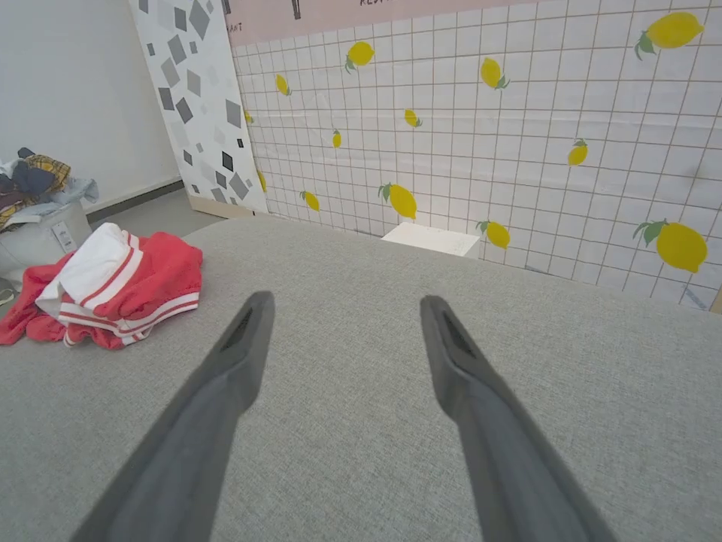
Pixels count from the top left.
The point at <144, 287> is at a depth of 12.5 inches.
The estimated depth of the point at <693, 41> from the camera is 22.7 inches.
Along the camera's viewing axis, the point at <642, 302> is 13.4 inches out.
